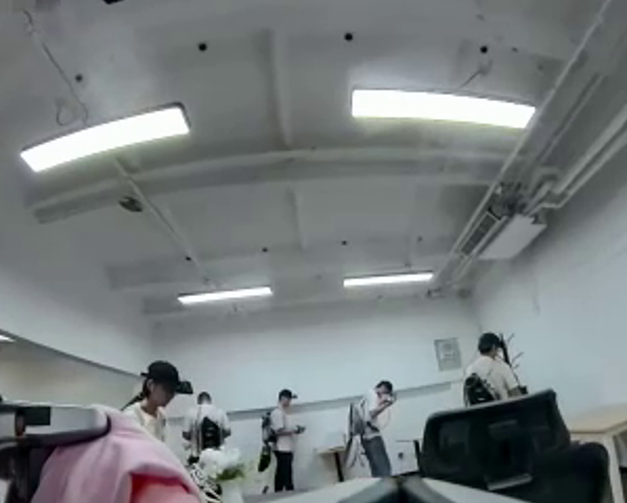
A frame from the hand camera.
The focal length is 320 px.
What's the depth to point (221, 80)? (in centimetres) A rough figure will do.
268 centimetres or so.
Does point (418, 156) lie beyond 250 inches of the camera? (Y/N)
N.
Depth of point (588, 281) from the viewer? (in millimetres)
Approximately 2556 millimetres.
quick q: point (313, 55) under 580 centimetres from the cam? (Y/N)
Y.
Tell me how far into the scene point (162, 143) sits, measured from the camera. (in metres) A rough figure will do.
Its depth is about 3.18 metres.
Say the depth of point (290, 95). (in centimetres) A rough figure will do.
About 283 centimetres.
